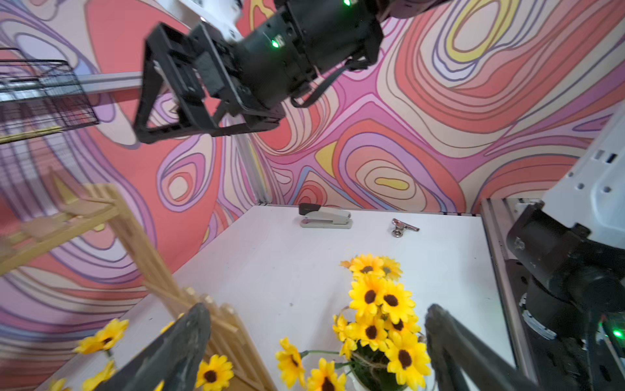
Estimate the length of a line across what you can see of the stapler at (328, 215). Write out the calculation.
True span ~ 13.6 cm
Edge pixels: (302, 215), (350, 216)
Span in the image = sqrt((350 - 302)**2 + (216 - 215)**2) = 48 px
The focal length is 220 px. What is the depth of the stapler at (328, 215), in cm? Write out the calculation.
Depth = focal length * true span / span in the image = 220 * 13.6 / 48 = 62.3 cm
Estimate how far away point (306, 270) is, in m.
0.48
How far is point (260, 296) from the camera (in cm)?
44.2
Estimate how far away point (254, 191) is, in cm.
90.8
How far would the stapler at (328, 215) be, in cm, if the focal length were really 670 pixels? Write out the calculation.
Depth = focal length * true span / span in the image = 670 * 13.6 / 48 = 189.8 cm
